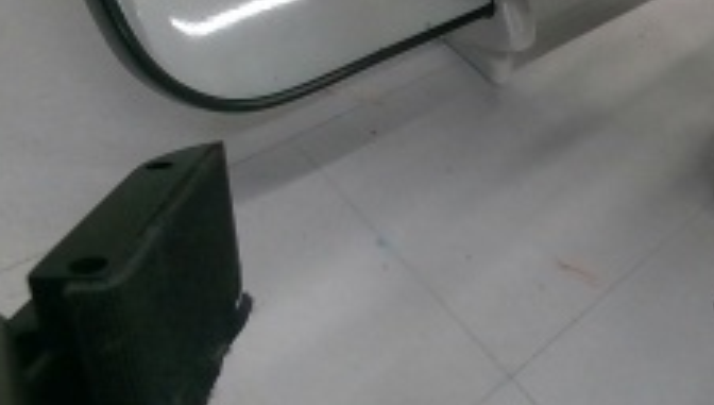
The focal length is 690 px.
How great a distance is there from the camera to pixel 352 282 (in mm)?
179

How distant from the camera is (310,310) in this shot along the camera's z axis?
6.79 inches

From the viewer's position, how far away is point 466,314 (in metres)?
0.179

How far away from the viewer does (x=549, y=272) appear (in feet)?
0.628

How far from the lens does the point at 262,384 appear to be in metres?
0.159

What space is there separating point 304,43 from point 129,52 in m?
0.043

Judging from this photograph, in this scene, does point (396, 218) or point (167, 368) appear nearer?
point (167, 368)

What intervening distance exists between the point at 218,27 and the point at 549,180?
109 mm

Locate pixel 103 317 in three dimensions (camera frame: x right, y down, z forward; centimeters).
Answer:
(-2.6, 1.2, 7.4)

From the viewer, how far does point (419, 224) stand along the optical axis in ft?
0.636

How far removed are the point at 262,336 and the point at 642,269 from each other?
0.369ft

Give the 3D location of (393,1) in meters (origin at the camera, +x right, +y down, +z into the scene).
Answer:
(0.011, -0.055, 0.194)

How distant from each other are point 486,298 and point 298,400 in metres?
0.058

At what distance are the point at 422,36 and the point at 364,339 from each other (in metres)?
0.089

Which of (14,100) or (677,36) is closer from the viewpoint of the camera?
(14,100)

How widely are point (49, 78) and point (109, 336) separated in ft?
0.492

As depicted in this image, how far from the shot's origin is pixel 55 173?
0.186 meters

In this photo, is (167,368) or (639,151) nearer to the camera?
(167,368)

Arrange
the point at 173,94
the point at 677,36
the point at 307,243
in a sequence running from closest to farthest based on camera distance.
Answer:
the point at 173,94 < the point at 307,243 < the point at 677,36

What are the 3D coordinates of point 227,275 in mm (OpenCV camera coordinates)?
(-19, 11, 107)

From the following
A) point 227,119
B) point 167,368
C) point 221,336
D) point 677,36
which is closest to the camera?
point 167,368

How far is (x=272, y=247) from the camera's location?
0.597ft

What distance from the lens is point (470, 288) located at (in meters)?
0.184
